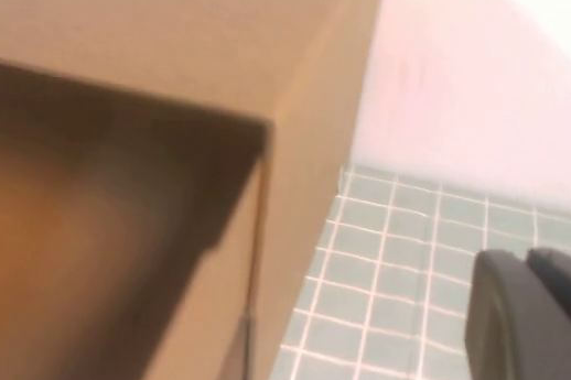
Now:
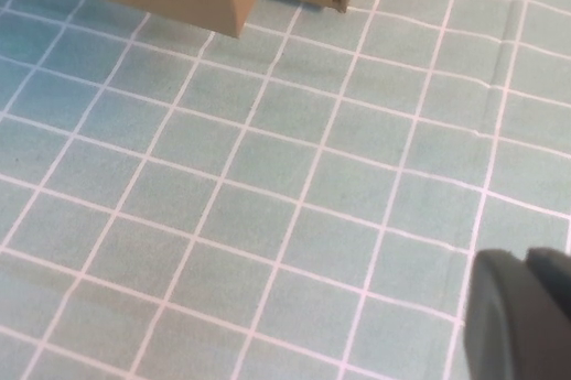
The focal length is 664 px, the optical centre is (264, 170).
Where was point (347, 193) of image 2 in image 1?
out of view
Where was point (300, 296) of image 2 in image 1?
out of view
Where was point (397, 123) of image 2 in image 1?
out of view
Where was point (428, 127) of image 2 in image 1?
out of view
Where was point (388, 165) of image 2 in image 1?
out of view
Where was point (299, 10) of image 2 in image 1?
out of view
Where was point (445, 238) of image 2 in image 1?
out of view
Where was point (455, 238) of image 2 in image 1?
out of view
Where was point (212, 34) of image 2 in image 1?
out of view
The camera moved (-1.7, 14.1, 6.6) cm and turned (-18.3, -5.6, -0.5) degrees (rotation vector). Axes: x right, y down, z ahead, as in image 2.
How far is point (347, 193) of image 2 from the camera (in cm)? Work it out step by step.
In image 1: out of view, so can't triangulate
Depth ≈ 37.4 cm
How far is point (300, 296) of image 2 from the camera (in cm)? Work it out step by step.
In image 1: out of view, so can't triangulate
Depth ≈ 34.2 cm
